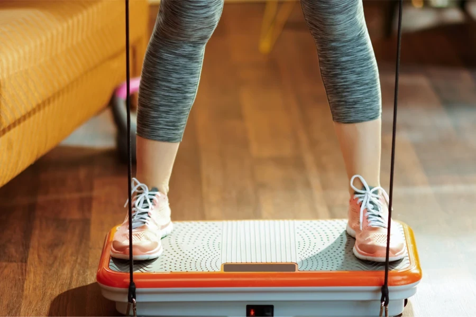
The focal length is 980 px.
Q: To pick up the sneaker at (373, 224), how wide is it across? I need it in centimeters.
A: 7.9 cm.
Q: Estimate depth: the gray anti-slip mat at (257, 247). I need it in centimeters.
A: 164.0 cm.
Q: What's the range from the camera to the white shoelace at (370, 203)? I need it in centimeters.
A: 162.7 cm.
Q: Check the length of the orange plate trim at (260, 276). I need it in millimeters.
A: 507 mm.
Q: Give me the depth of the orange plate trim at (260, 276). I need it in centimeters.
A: 153.8 cm.
